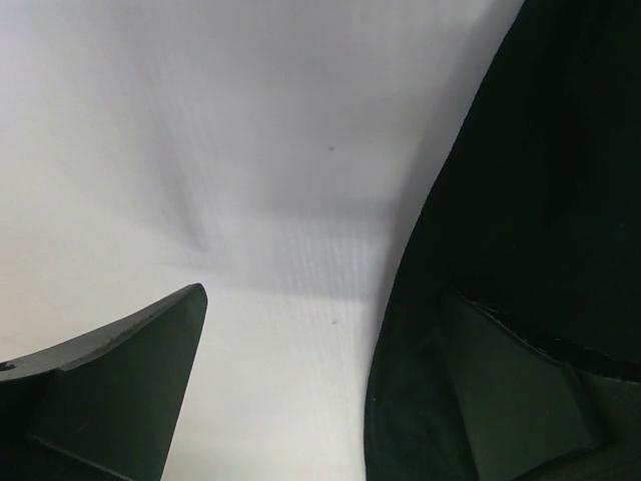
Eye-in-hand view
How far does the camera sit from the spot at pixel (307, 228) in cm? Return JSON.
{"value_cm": 14.0}
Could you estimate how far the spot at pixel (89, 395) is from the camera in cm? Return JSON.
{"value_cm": 7.7}
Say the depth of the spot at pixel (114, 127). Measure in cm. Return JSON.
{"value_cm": 13.1}
